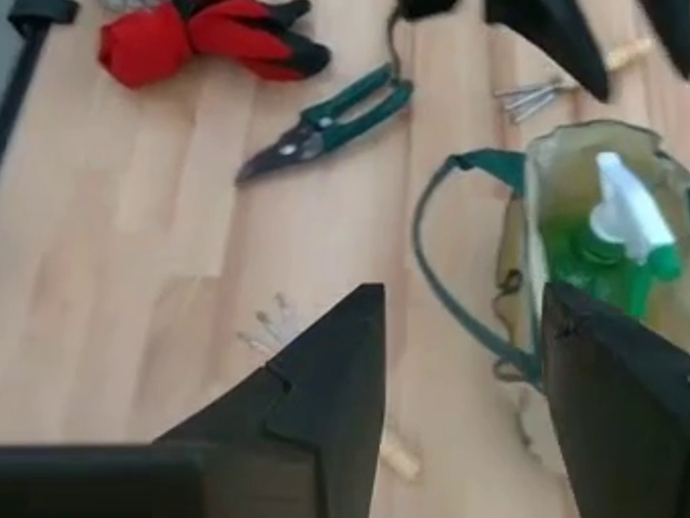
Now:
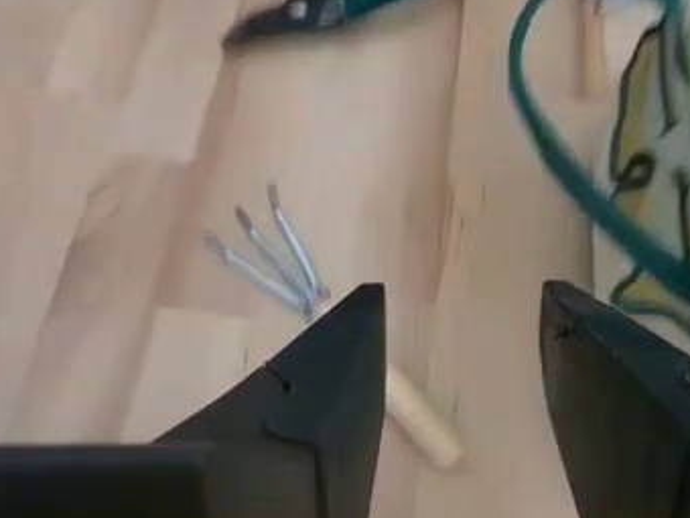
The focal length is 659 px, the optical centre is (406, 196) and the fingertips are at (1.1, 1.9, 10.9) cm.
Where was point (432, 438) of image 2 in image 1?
[399, 461]
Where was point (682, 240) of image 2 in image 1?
[530, 335]
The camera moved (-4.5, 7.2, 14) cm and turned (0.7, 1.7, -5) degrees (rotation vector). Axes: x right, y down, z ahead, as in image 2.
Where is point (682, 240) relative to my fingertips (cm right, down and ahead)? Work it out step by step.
Same point in image 1: (530, 335)
Lens distortion: small
Without the rotation = (530, 335) rotated by (-0.7, -1.7, 5) degrees = (497, 352)
Shift in x = 497 - 682 = -185 px
Pixels from centre = 497 - 406 = 91 px
Depth = (focal length * move right - pixels from centre * move ahead) / shift = (659 * (-4.5) - 91 * 14) / (-185) = (-2965.5 - 1274) / (-185) = -4239.5 / (-185) = 22.9 cm
Right of the camera = (x - centre x) * depth / focal length = (682 - 406) * 22.9 / 659 = 9.6 cm
Down from the camera = (y - centre y) * depth / focal length = (240 - 196) * 22.9 / 659 = 1.5 cm
Offset = (right, down, depth) - fingertips = (9.6, 1.5, 22.9) - (1.1, 1.9, 10.9) = (8.5, -0.4, 12.0) cm
If I closed now, would that point be between the fingertips? no
